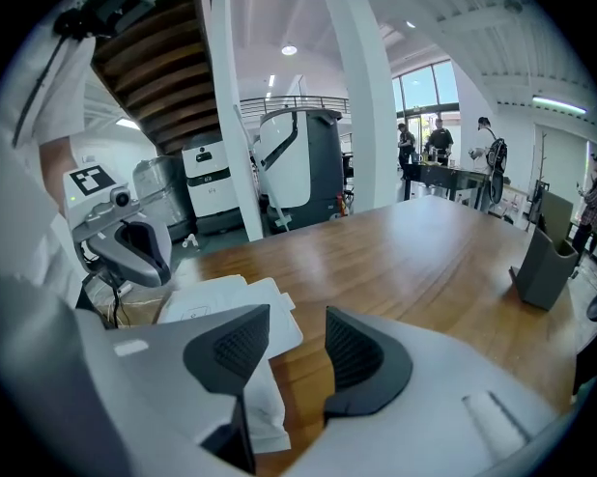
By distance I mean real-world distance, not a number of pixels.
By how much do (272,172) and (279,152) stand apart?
172mm

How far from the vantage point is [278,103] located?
4.59 metres

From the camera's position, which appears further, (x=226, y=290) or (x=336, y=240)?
(x=336, y=240)

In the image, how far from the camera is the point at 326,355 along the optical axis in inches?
4.92

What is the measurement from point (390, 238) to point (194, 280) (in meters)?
0.42

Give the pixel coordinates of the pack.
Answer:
(228, 304)

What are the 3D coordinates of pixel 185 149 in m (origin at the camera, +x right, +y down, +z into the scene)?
(-1.155, -0.914, 1.125)

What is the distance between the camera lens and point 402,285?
0.18 metres

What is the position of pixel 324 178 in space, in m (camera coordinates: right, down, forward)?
(0.218, -0.512, 1.171)

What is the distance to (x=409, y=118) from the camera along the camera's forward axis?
396.6cm

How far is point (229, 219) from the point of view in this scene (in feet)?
4.90

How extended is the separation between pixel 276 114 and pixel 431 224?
122.0 centimetres

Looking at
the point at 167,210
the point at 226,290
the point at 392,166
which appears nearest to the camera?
the point at 226,290

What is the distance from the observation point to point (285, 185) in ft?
3.79

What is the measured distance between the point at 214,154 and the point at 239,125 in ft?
2.43

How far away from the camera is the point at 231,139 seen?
0.70 metres

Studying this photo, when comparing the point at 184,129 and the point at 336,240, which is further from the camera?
the point at 184,129

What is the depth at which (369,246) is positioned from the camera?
0.28m
